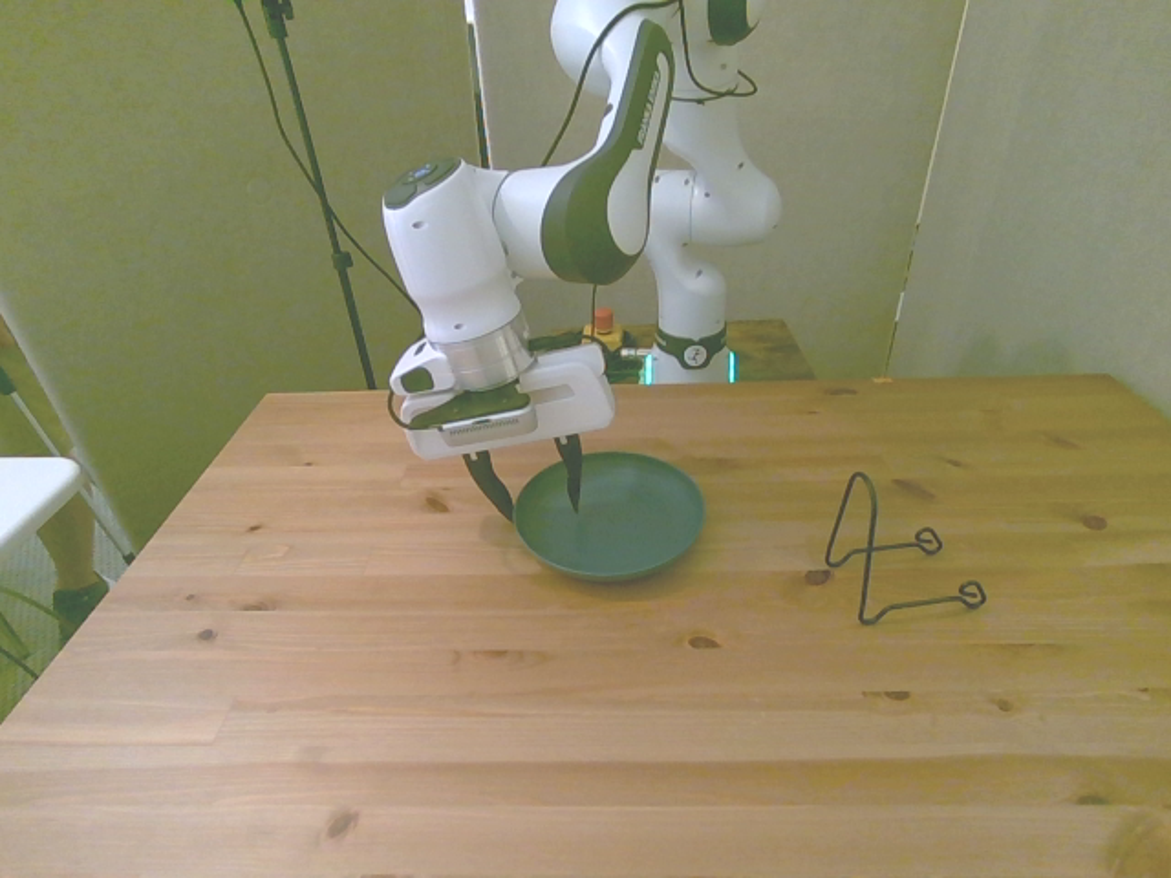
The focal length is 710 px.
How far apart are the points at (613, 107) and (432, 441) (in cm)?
34.1
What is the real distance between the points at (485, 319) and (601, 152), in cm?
16.3
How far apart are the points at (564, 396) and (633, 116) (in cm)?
24.3
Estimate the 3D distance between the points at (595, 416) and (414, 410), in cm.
16.9
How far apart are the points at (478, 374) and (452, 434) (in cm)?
9.3
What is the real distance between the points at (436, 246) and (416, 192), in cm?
4.1
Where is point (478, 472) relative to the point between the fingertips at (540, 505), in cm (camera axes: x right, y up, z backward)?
-6.0, 3.6, 3.2
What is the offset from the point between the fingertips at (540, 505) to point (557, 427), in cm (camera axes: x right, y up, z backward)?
2.0, 8.1, 7.9
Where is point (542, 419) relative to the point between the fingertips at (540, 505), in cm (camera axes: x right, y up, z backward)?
0.7, 8.8, 8.2
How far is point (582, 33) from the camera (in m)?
0.65
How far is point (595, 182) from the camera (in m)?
0.56
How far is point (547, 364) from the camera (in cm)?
63.3
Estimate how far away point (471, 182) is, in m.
0.56
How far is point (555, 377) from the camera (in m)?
0.64
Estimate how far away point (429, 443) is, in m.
0.69
